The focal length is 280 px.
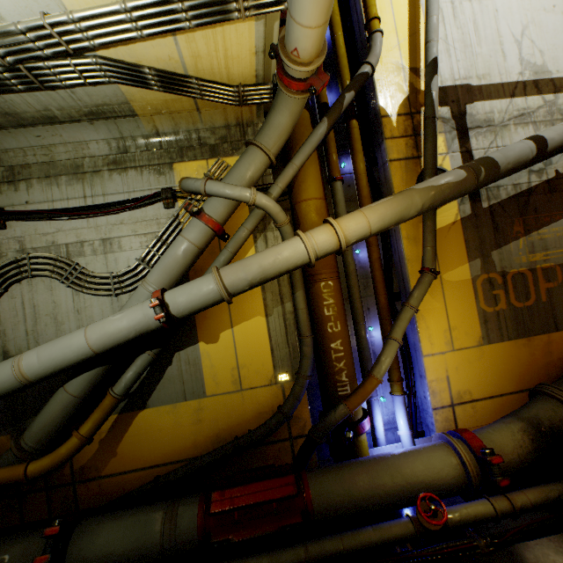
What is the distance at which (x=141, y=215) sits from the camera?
5328 millimetres

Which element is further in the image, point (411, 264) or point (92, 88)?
point (411, 264)

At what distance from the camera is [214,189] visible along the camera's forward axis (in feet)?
15.0

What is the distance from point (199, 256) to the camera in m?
4.86

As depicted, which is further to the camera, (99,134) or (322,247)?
(99,134)

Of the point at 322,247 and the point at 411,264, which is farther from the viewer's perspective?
the point at 411,264

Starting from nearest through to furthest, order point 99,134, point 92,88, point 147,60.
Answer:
point 147,60
point 92,88
point 99,134

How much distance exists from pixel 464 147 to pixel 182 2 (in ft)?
18.7

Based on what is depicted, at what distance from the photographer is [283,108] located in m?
4.52

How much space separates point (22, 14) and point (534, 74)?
9.09 metres

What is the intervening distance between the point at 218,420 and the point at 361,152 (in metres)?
5.97

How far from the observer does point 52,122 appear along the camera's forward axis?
15.8ft

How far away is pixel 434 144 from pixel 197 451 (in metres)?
7.30

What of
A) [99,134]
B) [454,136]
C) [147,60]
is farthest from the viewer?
[454,136]

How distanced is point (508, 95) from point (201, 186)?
685cm

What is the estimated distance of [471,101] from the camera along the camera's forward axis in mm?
6020

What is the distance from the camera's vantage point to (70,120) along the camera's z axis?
15.9 feet

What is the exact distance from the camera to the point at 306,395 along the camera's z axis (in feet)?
17.8

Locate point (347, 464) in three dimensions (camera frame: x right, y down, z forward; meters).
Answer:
(1.07, 2.93, 4.52)

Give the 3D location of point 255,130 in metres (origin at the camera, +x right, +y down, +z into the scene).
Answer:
(-0.51, -2.97, 5.55)

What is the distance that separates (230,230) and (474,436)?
550cm

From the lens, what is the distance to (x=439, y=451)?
14.8ft

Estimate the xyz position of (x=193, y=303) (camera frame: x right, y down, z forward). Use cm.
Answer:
(-130, 33, 415)
